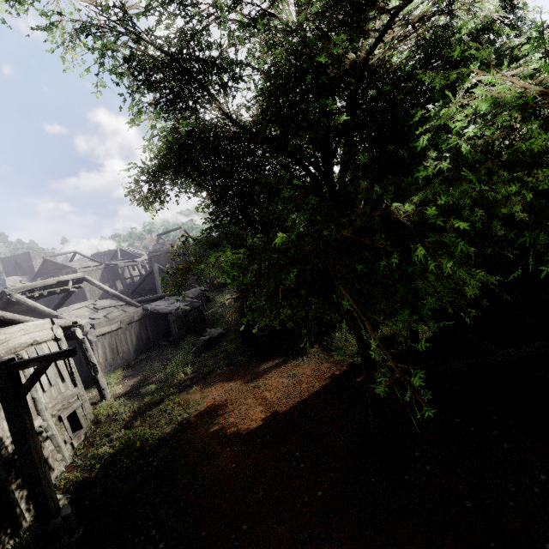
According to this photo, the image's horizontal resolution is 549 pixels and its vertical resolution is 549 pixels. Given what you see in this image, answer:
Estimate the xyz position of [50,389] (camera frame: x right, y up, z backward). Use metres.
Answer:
(-8.11, -4.14, -9.92)

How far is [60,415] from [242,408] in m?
6.53

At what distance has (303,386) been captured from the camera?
37.1 feet

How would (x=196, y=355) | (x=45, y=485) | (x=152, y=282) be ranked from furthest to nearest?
1. (x=152, y=282)
2. (x=196, y=355)
3. (x=45, y=485)

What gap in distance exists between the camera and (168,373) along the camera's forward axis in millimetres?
14992

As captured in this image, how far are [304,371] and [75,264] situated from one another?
42523 millimetres

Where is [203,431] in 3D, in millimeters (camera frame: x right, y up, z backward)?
(-2532, -5601, -9820)

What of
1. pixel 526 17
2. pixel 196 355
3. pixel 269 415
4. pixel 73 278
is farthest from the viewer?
pixel 73 278

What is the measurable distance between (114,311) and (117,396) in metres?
6.89

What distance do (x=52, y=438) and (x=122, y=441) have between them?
2147mm

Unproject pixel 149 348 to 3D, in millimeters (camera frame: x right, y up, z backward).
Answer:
(-9378, -5575, -20625)

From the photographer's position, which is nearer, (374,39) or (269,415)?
(374,39)

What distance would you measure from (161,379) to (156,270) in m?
17.0

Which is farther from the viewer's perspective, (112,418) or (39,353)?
(112,418)

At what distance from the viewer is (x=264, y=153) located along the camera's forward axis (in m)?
7.25

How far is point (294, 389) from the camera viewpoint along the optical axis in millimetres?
11227

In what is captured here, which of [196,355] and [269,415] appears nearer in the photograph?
[269,415]

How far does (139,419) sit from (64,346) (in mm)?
4281

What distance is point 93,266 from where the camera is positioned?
1763 inches

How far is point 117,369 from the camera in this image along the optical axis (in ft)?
57.3

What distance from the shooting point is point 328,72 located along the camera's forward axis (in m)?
4.21

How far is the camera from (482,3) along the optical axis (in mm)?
3266

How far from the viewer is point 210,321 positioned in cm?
2412
